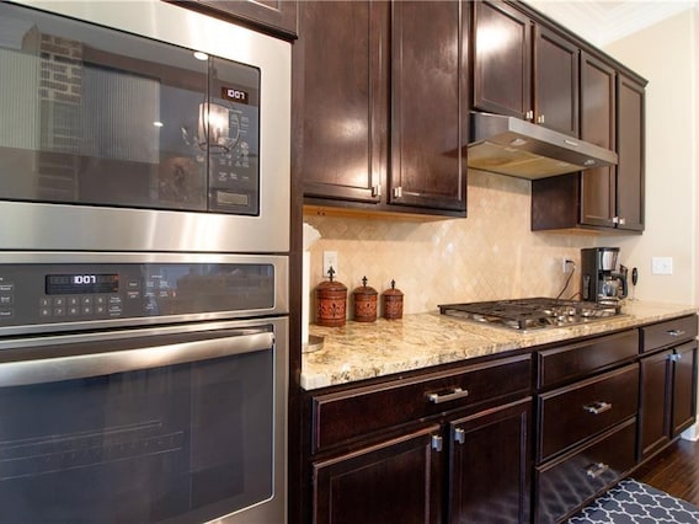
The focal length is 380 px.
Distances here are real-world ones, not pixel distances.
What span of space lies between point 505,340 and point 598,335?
26.3 inches

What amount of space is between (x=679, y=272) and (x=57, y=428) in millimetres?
3294

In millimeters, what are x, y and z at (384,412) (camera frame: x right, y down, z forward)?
(102, 430, 1080)

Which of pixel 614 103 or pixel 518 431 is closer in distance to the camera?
pixel 518 431

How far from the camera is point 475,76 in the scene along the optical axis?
5.59 ft

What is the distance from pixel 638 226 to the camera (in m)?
2.62

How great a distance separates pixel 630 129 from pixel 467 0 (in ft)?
5.57

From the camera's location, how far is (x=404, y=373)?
1.13 metres

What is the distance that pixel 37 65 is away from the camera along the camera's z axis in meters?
0.70

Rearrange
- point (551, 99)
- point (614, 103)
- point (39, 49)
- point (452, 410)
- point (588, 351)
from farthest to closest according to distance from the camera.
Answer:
1. point (614, 103)
2. point (551, 99)
3. point (588, 351)
4. point (452, 410)
5. point (39, 49)

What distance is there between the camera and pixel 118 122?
0.75m

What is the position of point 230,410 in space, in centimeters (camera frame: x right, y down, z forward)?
(-26, 33, 86)

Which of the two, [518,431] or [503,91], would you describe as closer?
[518,431]

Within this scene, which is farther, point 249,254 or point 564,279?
point 564,279

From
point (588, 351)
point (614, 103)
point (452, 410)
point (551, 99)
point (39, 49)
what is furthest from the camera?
point (614, 103)

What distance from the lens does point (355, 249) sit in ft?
5.99

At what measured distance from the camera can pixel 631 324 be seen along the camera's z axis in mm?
1834

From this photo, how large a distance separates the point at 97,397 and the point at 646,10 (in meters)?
3.71

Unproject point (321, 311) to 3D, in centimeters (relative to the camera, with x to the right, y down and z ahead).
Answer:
(-11, 21, 159)

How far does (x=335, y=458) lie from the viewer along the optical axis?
1.01 m

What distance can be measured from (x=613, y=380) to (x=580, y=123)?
1.47 meters

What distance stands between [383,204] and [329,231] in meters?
0.36

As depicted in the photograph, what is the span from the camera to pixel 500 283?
238 centimetres
